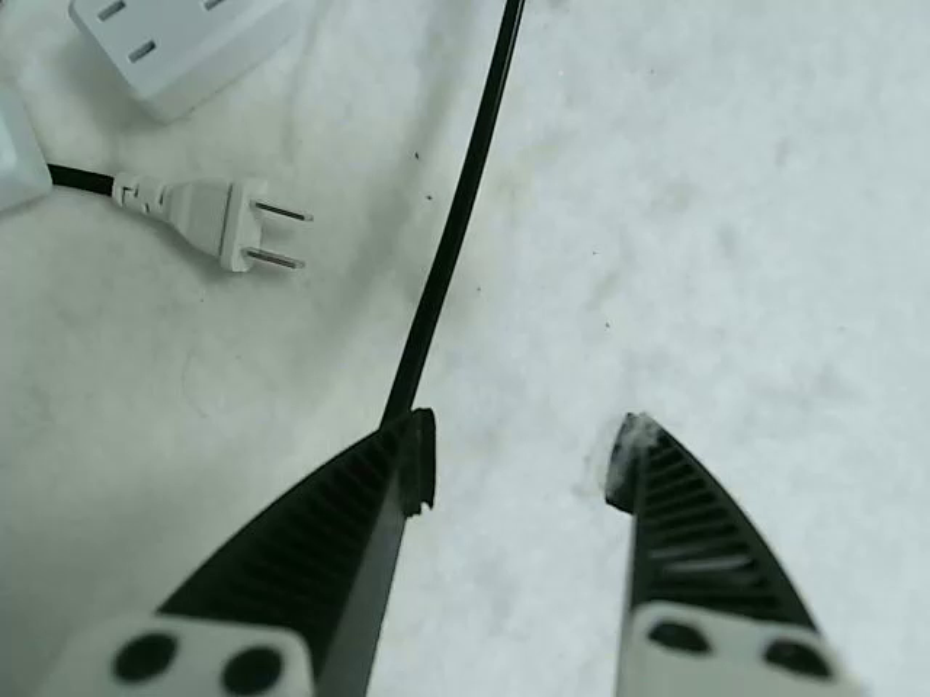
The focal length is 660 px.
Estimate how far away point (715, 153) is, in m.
0.185
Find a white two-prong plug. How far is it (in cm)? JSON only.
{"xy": [218, 214], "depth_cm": 17.9}
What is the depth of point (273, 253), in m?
0.180
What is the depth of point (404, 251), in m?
0.183
